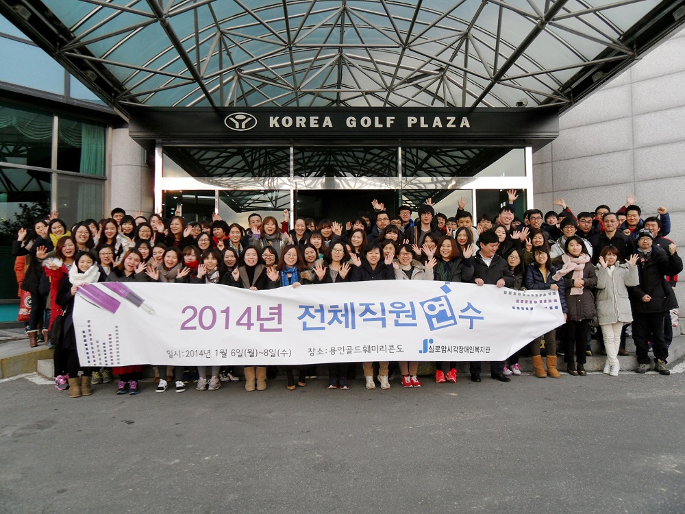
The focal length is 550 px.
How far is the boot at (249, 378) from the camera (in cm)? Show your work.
Opposite edges: (249, 366), (250, 391)
True span ≈ 27.6 cm
Apparent span = √((250 - 249)² + (391 - 366)²) = 25 px
Distance from the camera = focal length × true span / apparent span = 550 × 27.6 / 25 = 607.2 cm
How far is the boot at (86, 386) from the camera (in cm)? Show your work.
Opposite edges: (85, 375), (86, 395)
True span ≈ 22.6 cm
Apparent span = √((86 - 85)² + (395 - 375)²) = 20 px
Distance from the camera = focal length × true span / apparent span = 550 × 22.6 / 20 = 621.5 cm
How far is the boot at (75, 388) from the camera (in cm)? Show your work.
Opposite edges: (73, 377), (75, 397)
True span ≈ 21.9 cm
Apparent span = √((75 - 73)² + (397 - 377)²) = 20 px
Distance from the camera = focal length × true span / apparent span = 550 × 21.9 / 20 = 602.2 cm
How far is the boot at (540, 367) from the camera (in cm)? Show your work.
Opposite edges: (536, 355), (542, 378)
True span ≈ 28.6 cm
Apparent span = √((542 - 536)² + (378 - 355)²) = 24 px
Distance from the camera = focal length × true span / apparent span = 550 × 28.6 / 24 = 655.4 cm
